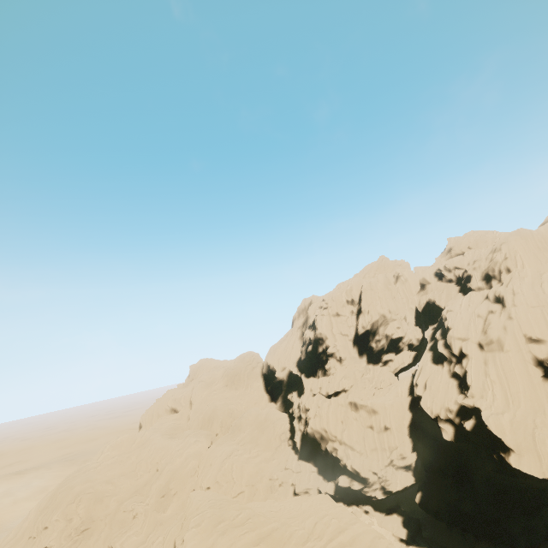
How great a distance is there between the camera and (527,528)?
33.0m

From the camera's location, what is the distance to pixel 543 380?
113 ft

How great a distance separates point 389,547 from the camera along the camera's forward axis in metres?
30.6

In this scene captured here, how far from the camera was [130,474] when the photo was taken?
54469 millimetres

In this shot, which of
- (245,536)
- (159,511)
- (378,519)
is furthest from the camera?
(159,511)

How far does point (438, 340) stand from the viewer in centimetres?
4972

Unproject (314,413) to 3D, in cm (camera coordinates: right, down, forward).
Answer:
(768, 2628, 5175)

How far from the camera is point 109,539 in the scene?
46188 millimetres

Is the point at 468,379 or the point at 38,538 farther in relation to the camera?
the point at 38,538

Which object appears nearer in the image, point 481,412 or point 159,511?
point 481,412

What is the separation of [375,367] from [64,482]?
6490cm

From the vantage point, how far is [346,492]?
159 ft

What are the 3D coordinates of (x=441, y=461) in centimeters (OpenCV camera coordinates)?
(2432, 2731, 3981)

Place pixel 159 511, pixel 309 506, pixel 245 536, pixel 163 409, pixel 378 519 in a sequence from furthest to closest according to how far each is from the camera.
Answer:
pixel 163 409 → pixel 159 511 → pixel 378 519 → pixel 309 506 → pixel 245 536

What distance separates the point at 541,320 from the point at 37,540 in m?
83.8

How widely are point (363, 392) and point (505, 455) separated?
2432 centimetres

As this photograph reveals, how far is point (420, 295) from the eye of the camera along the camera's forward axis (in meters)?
66.4

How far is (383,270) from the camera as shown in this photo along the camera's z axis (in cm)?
7419

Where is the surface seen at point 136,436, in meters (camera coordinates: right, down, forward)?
(-30.88, 36.46, 61.56)

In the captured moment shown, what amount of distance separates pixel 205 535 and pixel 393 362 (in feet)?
152

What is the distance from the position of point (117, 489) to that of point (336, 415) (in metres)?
43.3

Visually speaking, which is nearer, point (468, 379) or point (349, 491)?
point (468, 379)

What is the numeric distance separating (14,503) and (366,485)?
79286 mm
